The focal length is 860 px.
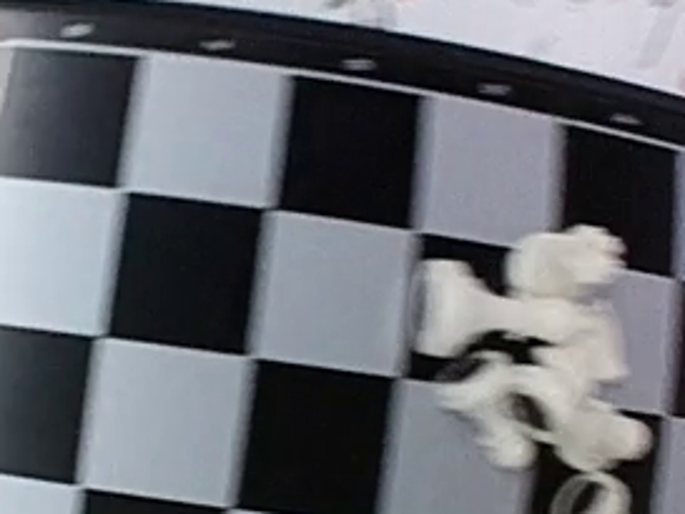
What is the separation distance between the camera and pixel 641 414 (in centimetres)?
18.4

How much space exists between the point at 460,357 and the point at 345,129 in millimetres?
54

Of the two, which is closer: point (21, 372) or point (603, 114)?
point (21, 372)

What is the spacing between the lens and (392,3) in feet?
0.690

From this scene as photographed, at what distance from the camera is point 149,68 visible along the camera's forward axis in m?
0.182

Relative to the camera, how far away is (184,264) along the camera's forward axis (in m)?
0.175

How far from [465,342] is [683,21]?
123 millimetres

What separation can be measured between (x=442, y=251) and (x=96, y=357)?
76mm

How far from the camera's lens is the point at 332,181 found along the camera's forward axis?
0.183m

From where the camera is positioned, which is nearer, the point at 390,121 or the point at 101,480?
the point at 101,480

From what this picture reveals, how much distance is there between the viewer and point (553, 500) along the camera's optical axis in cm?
17.8

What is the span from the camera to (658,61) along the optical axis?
0.720ft

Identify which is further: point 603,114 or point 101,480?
point 603,114

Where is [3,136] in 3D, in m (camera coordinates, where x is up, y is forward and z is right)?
(0.028, 0.174, -0.072)

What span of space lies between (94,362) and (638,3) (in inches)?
6.70

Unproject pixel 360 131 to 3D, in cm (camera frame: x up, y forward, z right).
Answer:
(2.7, 18.6, 0.4)

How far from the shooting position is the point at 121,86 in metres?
0.180

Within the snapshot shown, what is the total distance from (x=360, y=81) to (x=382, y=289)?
0.046 meters

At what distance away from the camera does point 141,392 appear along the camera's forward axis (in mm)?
169

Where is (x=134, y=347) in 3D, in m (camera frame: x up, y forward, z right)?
(-0.018, 0.171, -0.043)

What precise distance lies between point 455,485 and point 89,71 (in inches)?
4.69
